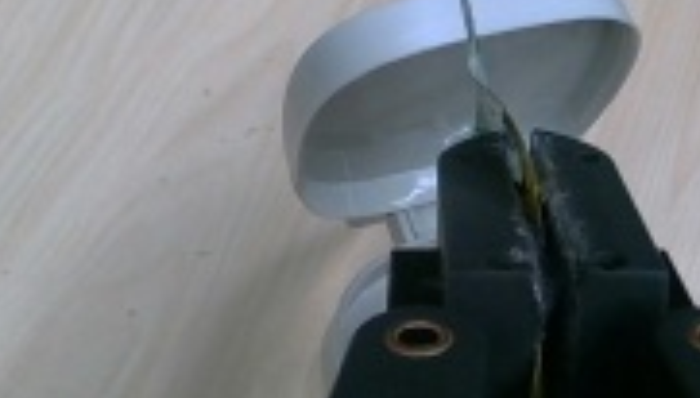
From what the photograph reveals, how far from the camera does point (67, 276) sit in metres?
0.307

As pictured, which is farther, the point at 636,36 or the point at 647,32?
the point at 647,32

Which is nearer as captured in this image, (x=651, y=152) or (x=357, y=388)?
(x=357, y=388)

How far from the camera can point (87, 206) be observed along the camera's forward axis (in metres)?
0.316

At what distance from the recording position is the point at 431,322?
0.247 ft

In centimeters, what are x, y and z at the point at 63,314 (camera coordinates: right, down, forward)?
(-9.7, 3.9, 30.2)

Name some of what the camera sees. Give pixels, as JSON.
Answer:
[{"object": "grey bowl", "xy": [466, 86]}]

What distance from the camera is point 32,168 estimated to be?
1.047ft

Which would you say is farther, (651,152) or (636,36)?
(651,152)

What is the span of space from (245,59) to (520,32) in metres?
0.206

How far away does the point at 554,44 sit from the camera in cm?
16.5

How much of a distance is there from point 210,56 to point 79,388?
5.23 inches

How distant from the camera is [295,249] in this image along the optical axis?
0.316 metres

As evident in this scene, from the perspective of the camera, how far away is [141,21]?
0.343m

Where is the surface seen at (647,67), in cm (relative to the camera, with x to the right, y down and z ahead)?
(13.2, -5.8, 35.6)

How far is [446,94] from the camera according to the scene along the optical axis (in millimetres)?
173

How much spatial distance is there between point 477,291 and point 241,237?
239 millimetres

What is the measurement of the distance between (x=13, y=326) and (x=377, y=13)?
0.677 feet
